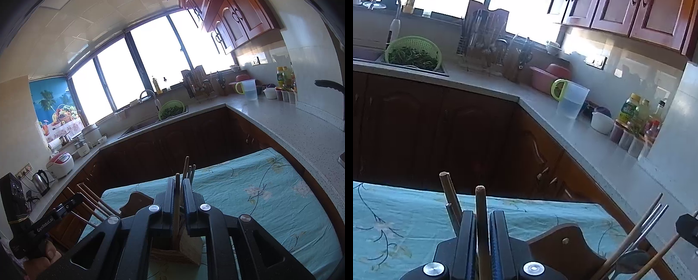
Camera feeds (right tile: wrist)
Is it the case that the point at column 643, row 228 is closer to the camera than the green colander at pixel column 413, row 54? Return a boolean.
true
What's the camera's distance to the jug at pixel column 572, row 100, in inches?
about 48.2 inches
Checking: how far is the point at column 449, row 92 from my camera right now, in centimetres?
about 112.4 centimetres
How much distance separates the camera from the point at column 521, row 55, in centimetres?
about 156.8 centimetres
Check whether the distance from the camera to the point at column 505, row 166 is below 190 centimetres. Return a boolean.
true
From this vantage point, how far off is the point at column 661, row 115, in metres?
about 1.146 metres
